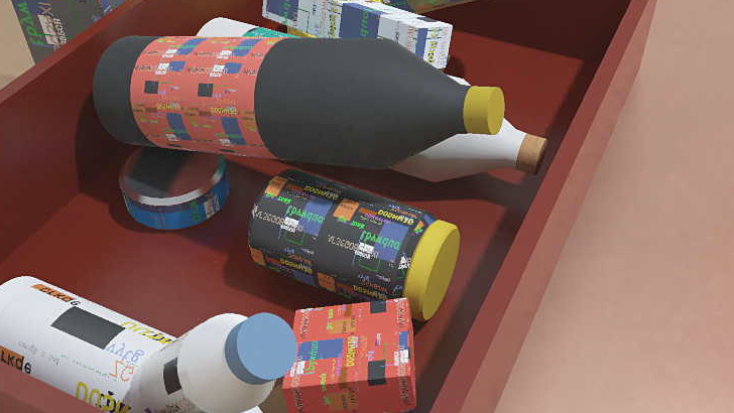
| larger camera distance the bottle at pixel x=212, y=373 or the box at pixel x=352, y=362 | box |
| less depth (the point at x=506, y=13 vs the point at x=596, y=78) | point at x=596, y=78 |
| straight-line distance the bottle at pixel x=212, y=373 to the box at pixel x=352, y=362 (inches) | 4.5 |
| the point at x=509, y=98 or the point at x=243, y=328 farther away | point at x=509, y=98 |
| larger camera distance the point at x=591, y=11 or the point at x=466, y=393 | point at x=591, y=11 |
| sensor-to-point at x=488, y=387 distance (inches) | 17.3 |
| the point at x=596, y=78 ↔ the point at x=591, y=11 distance (inches) | 8.5 |
